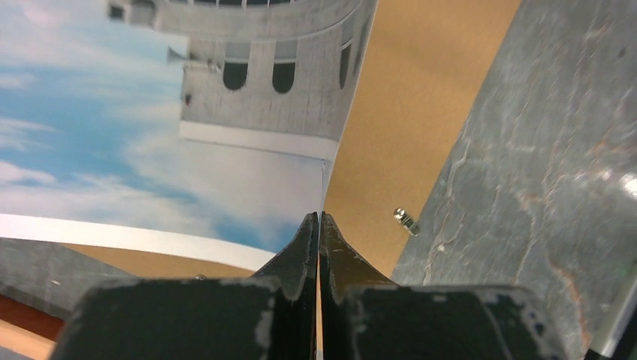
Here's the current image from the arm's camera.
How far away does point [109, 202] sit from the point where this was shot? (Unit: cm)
20.7
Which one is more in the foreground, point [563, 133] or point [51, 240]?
point [51, 240]
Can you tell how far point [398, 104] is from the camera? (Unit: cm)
22.7
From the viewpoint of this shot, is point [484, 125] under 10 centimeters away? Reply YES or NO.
NO.
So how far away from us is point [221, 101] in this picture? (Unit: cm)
21.3
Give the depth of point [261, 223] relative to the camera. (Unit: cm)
22.0
